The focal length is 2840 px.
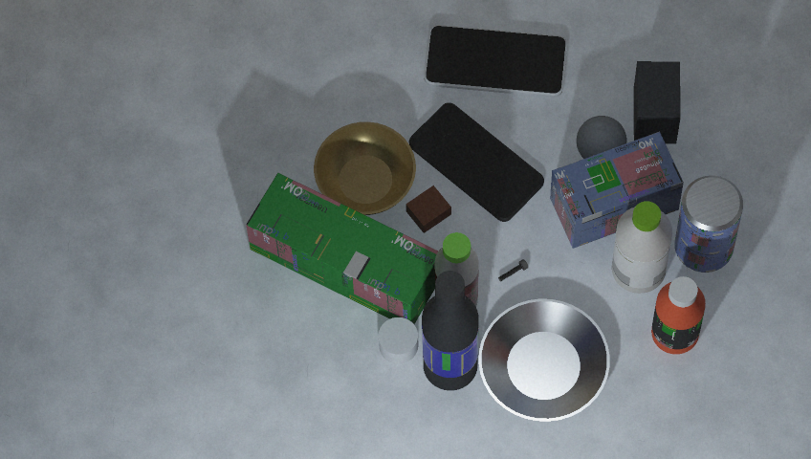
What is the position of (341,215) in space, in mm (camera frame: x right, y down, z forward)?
(-70, -15, 3113)

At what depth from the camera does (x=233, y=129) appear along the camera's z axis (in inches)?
127.41

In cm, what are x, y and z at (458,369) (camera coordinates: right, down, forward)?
(5.7, 15.0, 304.8)

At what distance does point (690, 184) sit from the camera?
3069 millimetres

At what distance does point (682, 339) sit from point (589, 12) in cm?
43.5

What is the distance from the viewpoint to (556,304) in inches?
122.84

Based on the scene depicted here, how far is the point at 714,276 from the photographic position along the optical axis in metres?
3.153

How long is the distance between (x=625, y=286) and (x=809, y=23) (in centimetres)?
39.9

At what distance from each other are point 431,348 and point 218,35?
508 millimetres

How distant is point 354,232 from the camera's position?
310.4 centimetres

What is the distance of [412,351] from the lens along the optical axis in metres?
3.102

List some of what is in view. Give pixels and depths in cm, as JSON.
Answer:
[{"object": "block", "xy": [428, 208], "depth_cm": 316.9}]

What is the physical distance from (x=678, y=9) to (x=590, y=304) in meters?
0.385

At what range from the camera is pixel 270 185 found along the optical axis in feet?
10.266

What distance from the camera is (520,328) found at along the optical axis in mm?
3123
